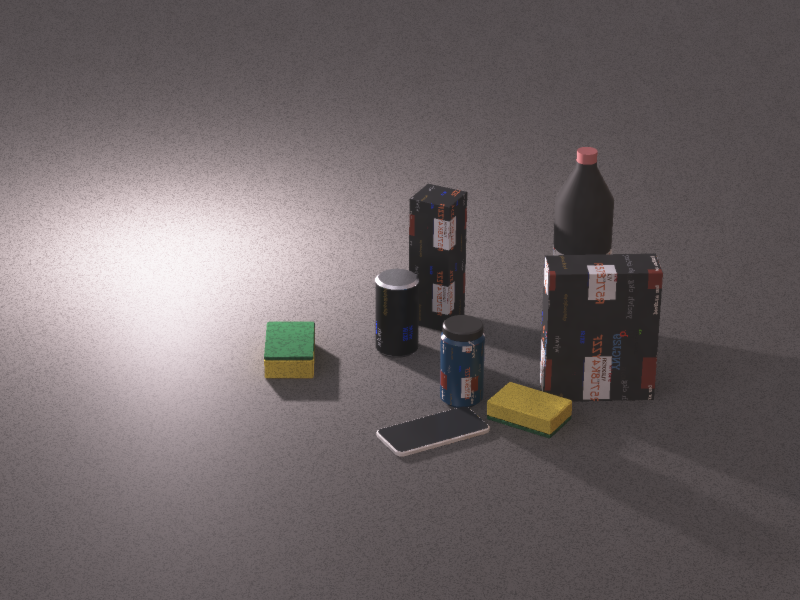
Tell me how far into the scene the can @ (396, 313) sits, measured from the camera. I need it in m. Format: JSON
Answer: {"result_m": 3.15}
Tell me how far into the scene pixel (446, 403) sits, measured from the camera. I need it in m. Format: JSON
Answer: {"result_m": 3.06}
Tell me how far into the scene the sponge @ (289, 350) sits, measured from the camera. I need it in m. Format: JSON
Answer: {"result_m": 3.13}
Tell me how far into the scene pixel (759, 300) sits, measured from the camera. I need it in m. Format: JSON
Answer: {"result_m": 3.36}
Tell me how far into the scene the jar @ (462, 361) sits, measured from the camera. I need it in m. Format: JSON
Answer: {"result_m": 3.01}
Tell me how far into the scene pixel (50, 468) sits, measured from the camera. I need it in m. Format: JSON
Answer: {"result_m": 2.90}
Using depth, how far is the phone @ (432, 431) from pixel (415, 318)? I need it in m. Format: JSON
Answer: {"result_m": 0.25}
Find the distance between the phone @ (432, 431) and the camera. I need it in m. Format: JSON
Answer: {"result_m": 2.98}
